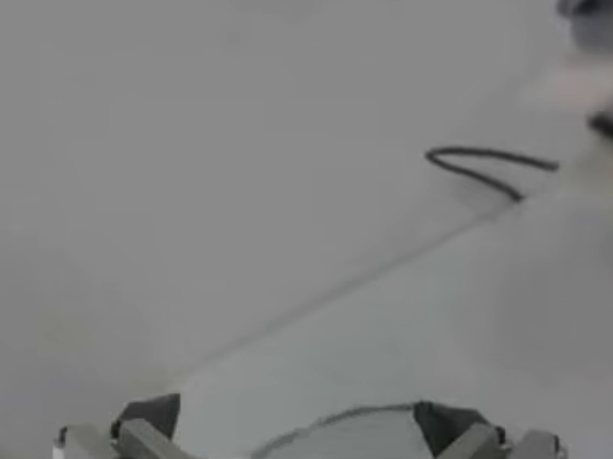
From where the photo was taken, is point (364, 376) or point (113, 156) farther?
point (113, 156)

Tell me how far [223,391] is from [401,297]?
208 mm

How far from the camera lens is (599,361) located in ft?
1.341

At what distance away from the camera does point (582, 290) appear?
48.5 cm

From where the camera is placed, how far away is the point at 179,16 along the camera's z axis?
0.558m

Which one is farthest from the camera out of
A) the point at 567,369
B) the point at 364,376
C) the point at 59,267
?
the point at 59,267

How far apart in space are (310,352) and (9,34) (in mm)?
419

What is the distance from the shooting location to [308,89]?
1.965 ft

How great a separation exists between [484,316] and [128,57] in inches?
16.13

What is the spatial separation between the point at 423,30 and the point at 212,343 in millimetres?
402

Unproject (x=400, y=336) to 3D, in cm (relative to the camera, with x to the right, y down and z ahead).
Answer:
(8.6, 10.0, 54.1)

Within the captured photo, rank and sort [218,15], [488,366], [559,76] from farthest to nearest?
[218,15]
[488,366]
[559,76]

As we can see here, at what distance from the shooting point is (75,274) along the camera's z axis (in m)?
0.615

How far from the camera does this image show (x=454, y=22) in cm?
60.2

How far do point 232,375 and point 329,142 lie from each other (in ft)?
0.876

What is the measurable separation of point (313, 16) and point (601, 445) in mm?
439

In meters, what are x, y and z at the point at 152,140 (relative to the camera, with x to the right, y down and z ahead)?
(-0.157, -0.090, 0.589)

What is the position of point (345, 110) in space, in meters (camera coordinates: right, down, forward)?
(0.039, -0.121, 0.612)

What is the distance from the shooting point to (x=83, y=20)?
1.788ft

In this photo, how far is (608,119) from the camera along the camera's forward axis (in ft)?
1.193

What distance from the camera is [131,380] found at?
658 mm

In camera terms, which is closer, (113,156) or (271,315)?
(113,156)

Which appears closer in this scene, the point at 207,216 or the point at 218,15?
the point at 218,15
